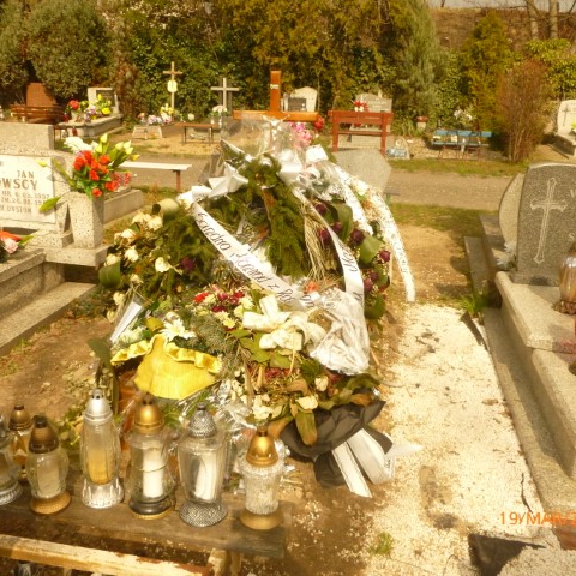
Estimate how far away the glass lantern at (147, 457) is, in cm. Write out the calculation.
Edge pixels: (146, 398), (153, 518)
Actual size ≈ 28.2 cm
Apparent size = √((153 − 146)² + (518 − 398)²) = 120 px
Focal length ≈ 620 px
Distance from the camera = focal length × actual size ÷ apparent size = 620 × 28.2 ÷ 120 = 145.7 cm
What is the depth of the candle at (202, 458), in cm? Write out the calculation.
Edge pixels: (202, 403), (201, 527)
Actual size ≈ 28.9 cm
Apparent size = √((202 − 201)² + (527 − 403)²) = 124 px
Distance from the camera = focal length × actual size ÷ apparent size = 620 × 28.9 ÷ 124 = 144.5 cm
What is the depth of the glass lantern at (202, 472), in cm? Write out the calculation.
Edge pixels: (202, 403), (202, 527)
Actual size ≈ 28.9 cm
Apparent size = 527 − 403 = 124 px
Distance from the camera = focal length × actual size ÷ apparent size = 620 × 28.9 ÷ 124 = 144.5 cm
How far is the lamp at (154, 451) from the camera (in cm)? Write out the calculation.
Edge pixels: (150, 397), (150, 518)
Actual size ≈ 28.7 cm
Apparent size = 518 − 397 = 121 px
Distance from the camera = focal length × actual size ÷ apparent size = 620 × 28.7 ÷ 121 = 147.1 cm
